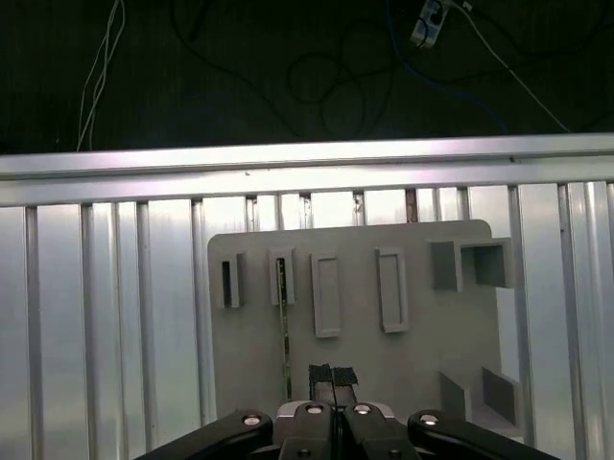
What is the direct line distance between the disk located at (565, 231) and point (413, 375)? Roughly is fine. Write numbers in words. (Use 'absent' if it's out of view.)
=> absent
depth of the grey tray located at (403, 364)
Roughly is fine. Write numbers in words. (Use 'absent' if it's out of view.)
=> two hundred seventy-three millimetres
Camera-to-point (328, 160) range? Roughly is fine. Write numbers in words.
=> two hundred eighty-five millimetres
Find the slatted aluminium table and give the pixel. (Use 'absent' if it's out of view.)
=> (97, 307)
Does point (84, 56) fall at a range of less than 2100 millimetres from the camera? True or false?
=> true
